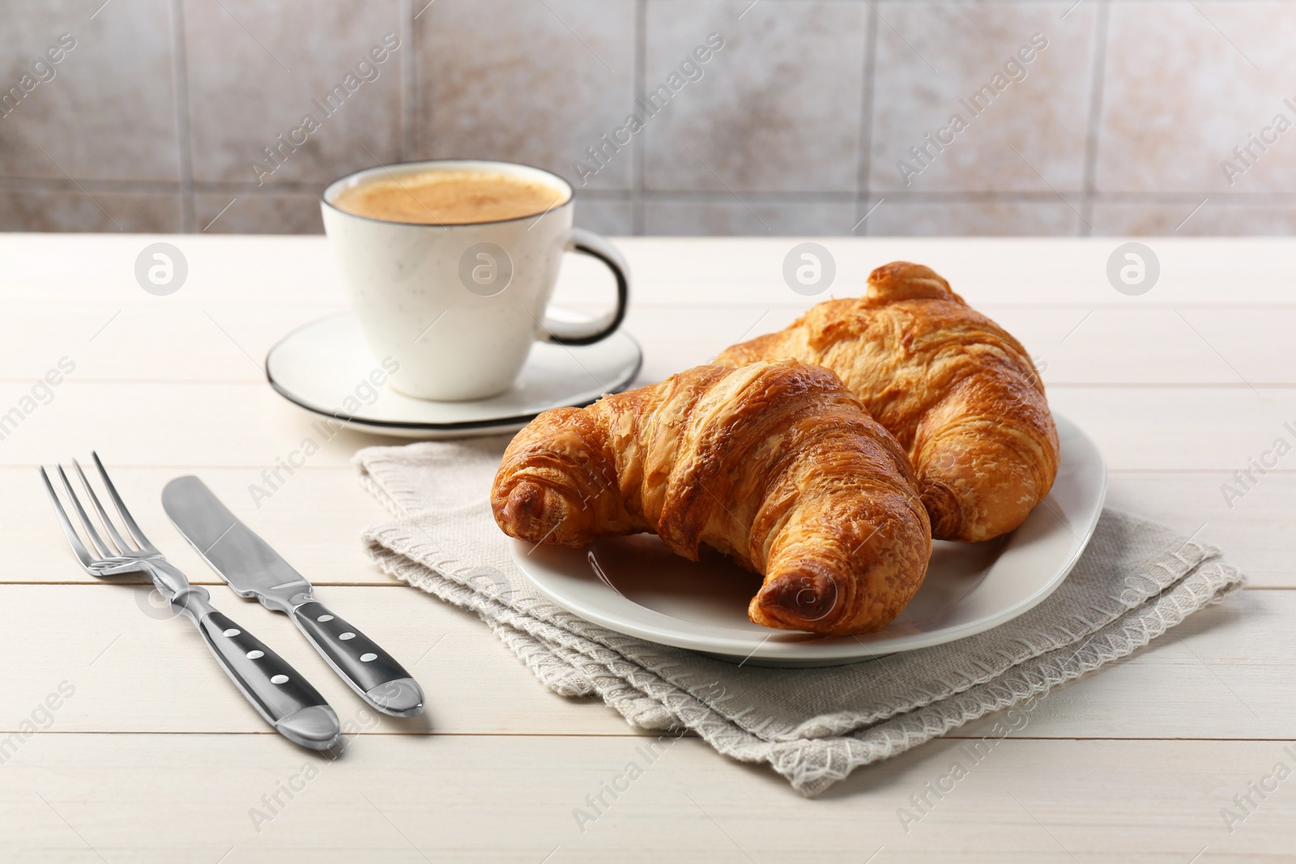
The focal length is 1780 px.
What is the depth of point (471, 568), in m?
0.62
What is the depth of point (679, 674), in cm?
56.4
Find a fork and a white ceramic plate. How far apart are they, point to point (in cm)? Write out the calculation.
Fork: pixel (196, 605), depth ≈ 59.6 cm
White ceramic plate: pixel (725, 589), depth ≈ 60.6 cm
Difference across the image ≈ 17.8 cm
Depth difference = 60.6 - 59.6 = 1.0 cm
Straight-line distance = √(difference across the image² + depth difference²) = √(17.8² + 1.0²) = 17.8 cm
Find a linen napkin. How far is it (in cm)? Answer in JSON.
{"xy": [783, 701], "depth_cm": 55.5}
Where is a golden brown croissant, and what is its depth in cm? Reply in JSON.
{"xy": [736, 488], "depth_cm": 59.7}
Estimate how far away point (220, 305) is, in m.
0.91
